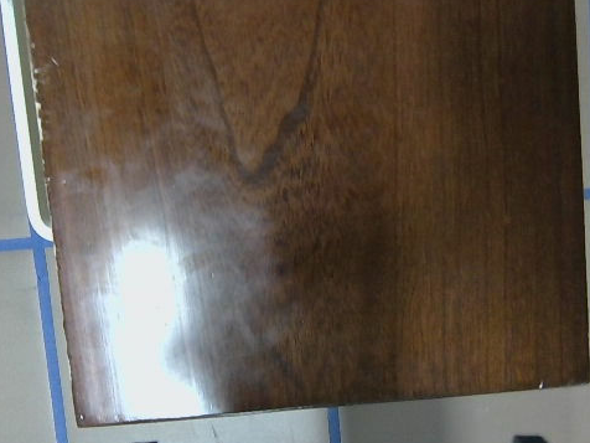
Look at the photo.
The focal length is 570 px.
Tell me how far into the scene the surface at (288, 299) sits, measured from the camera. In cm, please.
~29.0 cm.
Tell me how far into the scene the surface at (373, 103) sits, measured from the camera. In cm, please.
~28.4 cm.
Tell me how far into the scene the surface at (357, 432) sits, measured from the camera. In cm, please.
~50.0 cm.
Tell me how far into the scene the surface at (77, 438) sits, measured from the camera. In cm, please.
~49.8 cm.
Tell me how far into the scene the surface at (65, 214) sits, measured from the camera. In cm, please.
~28.5 cm.
